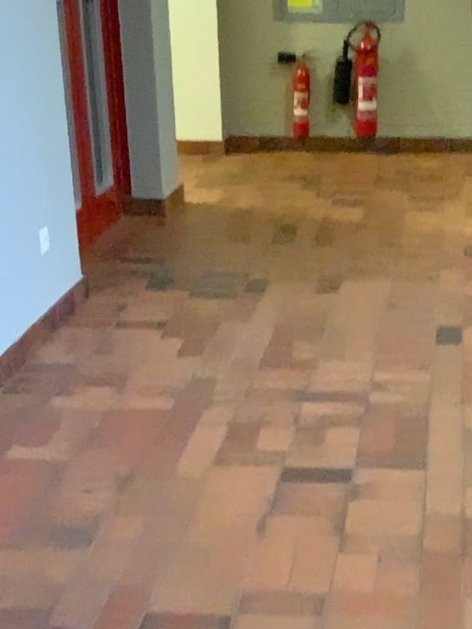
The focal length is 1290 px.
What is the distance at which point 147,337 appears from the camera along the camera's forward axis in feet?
15.6

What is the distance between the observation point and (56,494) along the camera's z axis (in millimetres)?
3467

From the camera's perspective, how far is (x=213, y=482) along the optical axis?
11.5 feet

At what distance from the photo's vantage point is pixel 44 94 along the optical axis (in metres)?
4.77

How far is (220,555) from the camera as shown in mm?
3101
